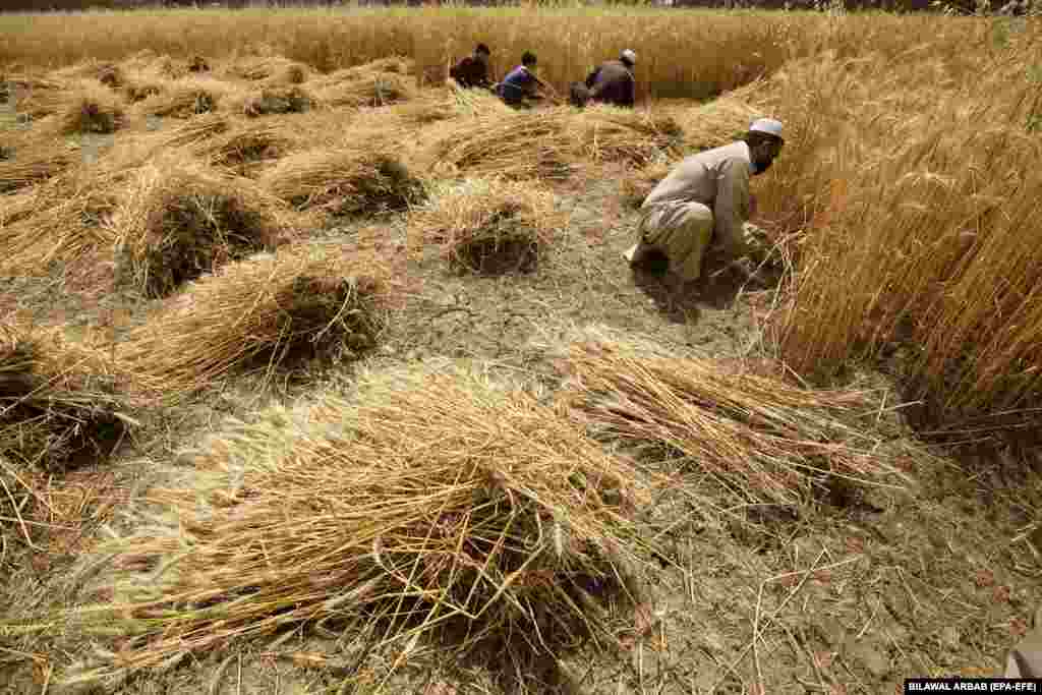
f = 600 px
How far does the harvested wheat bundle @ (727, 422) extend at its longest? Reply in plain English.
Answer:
Probably 0.92 metres.
